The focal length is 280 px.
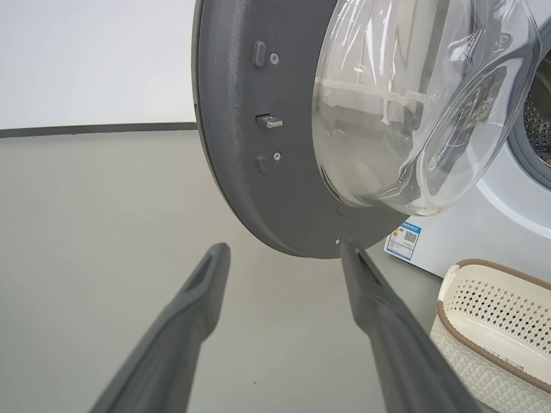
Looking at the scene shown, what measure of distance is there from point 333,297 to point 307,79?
51.9 centimetres

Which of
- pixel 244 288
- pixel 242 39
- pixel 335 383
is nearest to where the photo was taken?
pixel 242 39

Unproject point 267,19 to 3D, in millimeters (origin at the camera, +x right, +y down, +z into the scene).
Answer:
(-6, -124, 181)

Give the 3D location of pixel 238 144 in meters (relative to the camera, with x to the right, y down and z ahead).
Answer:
(-0.027, -0.046, 0.208)

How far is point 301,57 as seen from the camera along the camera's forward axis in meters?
0.210

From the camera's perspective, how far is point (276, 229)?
0.272 m

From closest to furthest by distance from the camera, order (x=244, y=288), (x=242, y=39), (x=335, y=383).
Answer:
1. (x=242, y=39)
2. (x=335, y=383)
3. (x=244, y=288)

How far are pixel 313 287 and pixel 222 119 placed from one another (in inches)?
20.88

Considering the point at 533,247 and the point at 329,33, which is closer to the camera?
the point at 329,33

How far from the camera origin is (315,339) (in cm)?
54.7

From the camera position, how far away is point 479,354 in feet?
1.255

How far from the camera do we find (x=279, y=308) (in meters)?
0.608

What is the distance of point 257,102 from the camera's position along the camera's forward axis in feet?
0.666

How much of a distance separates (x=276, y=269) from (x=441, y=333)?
37.5 centimetres

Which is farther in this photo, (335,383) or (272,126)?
(335,383)

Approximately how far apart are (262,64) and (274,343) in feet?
1.651

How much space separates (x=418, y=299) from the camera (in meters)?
0.629

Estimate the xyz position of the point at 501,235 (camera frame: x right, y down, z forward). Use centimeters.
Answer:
(44.6, 5.8, 52.1)

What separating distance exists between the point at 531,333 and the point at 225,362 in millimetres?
603

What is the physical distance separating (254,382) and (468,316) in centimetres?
46.5

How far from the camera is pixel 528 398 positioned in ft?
1.173

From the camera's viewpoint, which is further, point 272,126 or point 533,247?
point 533,247

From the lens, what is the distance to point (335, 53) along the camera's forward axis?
8.68 inches
